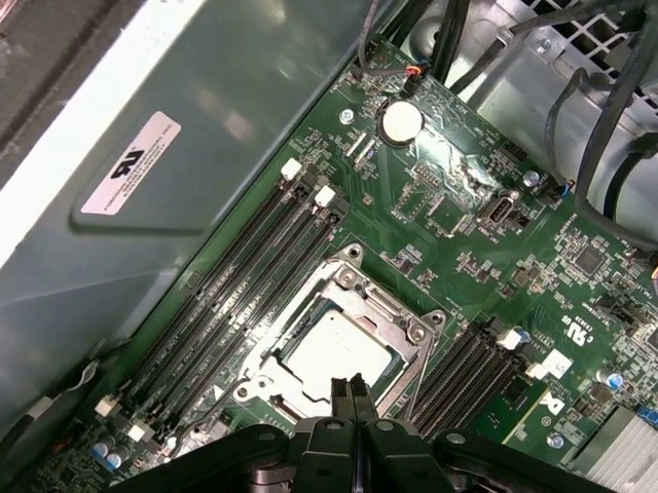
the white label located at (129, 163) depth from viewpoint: 4 inches.
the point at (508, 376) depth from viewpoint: 8 inches.
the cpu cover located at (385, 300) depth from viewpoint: 8 inches.
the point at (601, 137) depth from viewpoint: 6 inches.
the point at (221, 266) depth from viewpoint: 8 inches.
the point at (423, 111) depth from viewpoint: 8 inches.
